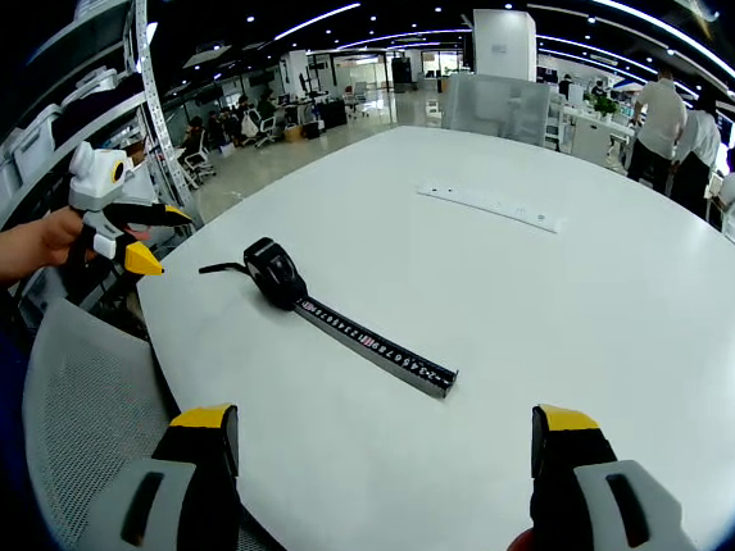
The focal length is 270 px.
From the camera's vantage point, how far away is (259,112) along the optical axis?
4525mm

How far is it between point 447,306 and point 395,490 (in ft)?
0.717

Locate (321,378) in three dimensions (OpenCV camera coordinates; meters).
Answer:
(-0.050, 0.111, 0.276)

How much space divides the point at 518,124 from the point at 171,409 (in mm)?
1309

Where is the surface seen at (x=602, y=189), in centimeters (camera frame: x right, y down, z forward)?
(65.3, -25.0, 52.1)

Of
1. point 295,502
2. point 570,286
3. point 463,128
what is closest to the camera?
point 295,502

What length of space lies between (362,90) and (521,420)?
659.1cm

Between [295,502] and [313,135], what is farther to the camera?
[313,135]

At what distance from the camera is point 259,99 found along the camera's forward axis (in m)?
4.885

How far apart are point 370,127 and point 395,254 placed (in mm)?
4692

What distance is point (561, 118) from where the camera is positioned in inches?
71.02

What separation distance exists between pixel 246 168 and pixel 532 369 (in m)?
4.457

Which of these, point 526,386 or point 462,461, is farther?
point 526,386

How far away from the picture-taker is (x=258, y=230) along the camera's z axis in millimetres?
546

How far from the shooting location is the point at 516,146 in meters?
0.781

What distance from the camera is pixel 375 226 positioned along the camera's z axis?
48.1cm

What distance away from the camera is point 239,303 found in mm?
385

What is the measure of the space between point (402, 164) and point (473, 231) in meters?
0.363

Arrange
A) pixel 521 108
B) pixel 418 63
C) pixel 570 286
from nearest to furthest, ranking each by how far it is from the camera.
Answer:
pixel 570 286 < pixel 521 108 < pixel 418 63

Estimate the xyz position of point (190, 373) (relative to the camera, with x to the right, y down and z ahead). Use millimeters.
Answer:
(-242, 131, 296)

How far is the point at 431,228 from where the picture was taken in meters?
0.451

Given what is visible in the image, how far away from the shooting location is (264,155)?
4092mm
